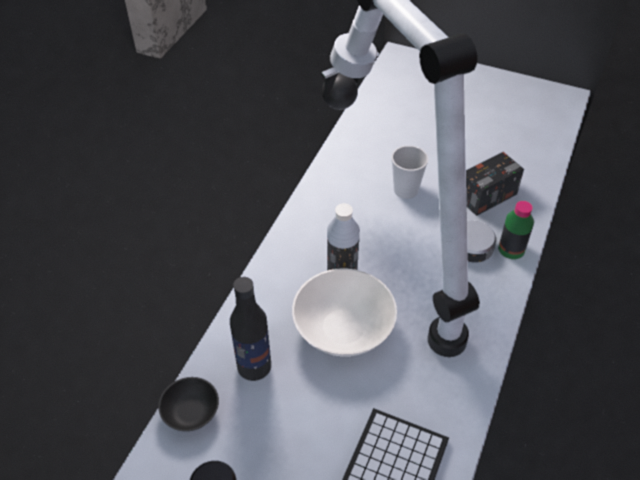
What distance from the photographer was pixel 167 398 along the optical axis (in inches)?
48.58

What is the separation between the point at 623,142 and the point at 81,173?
1.85 metres

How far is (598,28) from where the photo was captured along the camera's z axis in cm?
166.6

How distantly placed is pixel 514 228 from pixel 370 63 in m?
0.41

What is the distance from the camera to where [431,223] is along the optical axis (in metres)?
1.51

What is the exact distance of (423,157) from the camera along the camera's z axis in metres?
1.52

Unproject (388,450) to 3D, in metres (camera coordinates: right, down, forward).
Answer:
(0.107, 0.330, 1.173)

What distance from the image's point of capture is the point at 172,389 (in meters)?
1.24

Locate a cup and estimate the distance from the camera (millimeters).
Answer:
(408, 178), 1496 millimeters

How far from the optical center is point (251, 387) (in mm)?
1266

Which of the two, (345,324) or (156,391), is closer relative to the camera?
(345,324)

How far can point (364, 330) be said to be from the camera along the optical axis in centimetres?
133.6

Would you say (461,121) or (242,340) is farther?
(242,340)

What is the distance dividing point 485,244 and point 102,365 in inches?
44.39

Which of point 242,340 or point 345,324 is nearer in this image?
point 242,340

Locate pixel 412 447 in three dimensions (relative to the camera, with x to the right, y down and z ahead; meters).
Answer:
(0.145, 0.326, 1.176)

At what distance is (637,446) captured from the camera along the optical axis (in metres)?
1.86

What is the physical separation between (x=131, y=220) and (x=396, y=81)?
3.306ft
